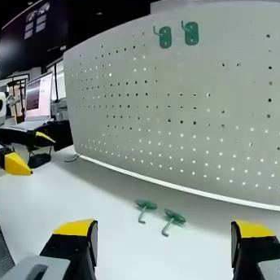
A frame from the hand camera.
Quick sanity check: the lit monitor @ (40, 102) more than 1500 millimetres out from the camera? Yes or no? No
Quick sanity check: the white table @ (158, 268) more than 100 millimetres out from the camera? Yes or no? Yes
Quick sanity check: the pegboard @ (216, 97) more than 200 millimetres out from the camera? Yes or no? Yes
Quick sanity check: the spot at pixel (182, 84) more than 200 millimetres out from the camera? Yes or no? Yes
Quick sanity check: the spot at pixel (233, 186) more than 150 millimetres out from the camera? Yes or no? Yes
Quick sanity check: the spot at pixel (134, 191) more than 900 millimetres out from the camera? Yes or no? No
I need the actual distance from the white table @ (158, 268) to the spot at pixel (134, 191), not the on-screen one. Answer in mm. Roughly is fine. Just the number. 201
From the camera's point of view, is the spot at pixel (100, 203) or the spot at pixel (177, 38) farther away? spot at pixel (100, 203)
